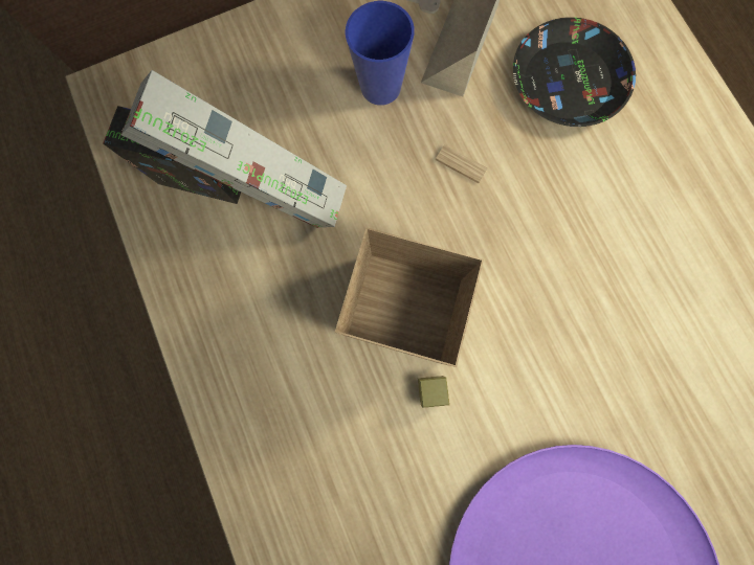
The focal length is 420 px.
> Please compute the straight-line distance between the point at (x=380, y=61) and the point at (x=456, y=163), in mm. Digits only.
146
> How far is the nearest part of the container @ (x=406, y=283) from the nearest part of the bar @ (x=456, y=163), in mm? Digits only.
120
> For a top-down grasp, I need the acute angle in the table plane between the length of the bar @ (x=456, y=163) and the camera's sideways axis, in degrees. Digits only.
31
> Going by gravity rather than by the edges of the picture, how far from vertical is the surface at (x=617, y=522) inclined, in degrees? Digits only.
90
